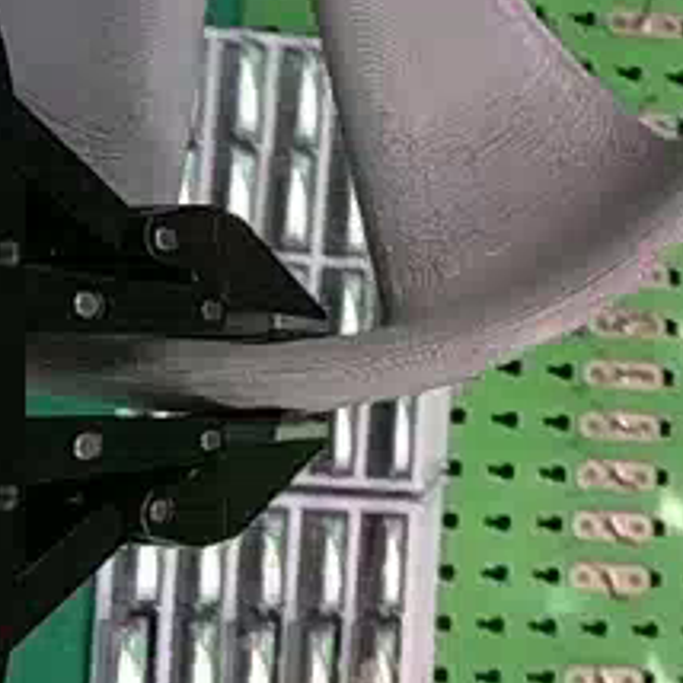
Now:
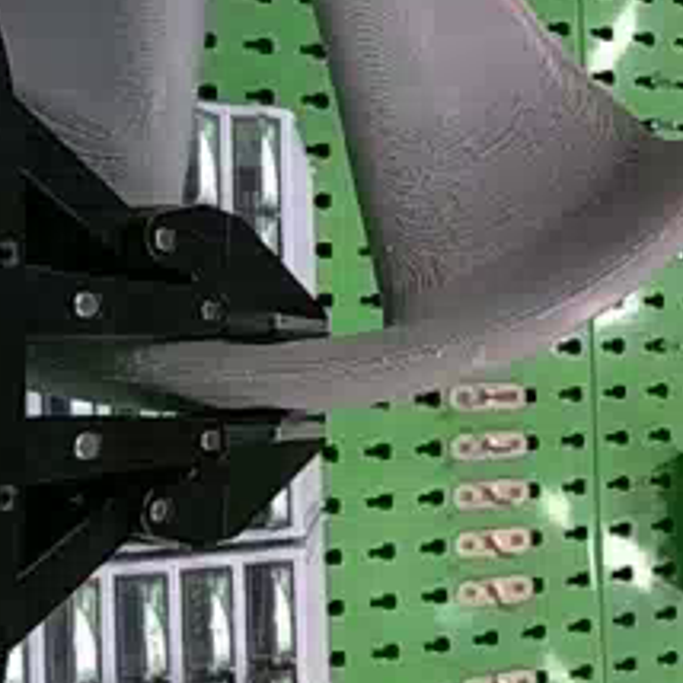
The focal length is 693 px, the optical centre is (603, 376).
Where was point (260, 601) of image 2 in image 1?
[372, 550]
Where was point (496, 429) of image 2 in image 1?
[627, 409]
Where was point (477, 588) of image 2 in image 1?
[590, 573]
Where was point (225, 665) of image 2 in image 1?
[334, 608]
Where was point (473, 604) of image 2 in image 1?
[586, 590]
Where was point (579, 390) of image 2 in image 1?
out of view
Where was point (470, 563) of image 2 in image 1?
[587, 545]
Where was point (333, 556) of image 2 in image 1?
[449, 520]
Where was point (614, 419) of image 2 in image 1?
out of view
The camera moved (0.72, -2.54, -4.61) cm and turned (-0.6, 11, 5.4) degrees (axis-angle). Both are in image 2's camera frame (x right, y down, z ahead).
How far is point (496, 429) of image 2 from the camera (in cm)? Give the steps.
Match in image 1: (627, 409)
Lens distortion: small
Corrected for the turn = (627, 409) rotated by (0.6, -11, -5.4) degrees = (496, 406)
Shift in y = 406 - 429 = -23 px
Pixels from centre = 406 - 376 = 30 px
Depth = (focal length * move down - pixels from centre * move ahead) / shift = (693 * (-2.54) - 30 * (-4.61)) / (-23) = (-1760.22 - (-138.3)) / (-23) = -1621.92 / (-23) = 70.5 cm
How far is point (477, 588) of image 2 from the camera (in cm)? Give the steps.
Match in image 1: (590, 573)
Lens distortion: small
Corrected for the turn = (590, 573) rotated by (0.6, -11, -5.4) degrees = (474, 576)
Shift in y = 576 - 588 = -12 px
Pixels from centre = 576 - 376 = 200 px
Depth = (focal length * move down - pixels from centre * move ahead) / shift = (693 * (-2.54) - 200 * (-4.61)) / (-12) = (-1760.22 - (-922)) / (-12) = -838.22 / (-12) = 69.9 cm
